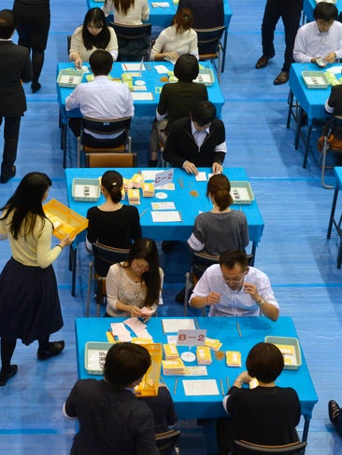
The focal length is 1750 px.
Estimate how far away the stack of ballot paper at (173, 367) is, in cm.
1070.0
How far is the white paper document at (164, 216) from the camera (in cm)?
1348.3
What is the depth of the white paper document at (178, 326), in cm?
1142.1
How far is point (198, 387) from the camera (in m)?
10.511
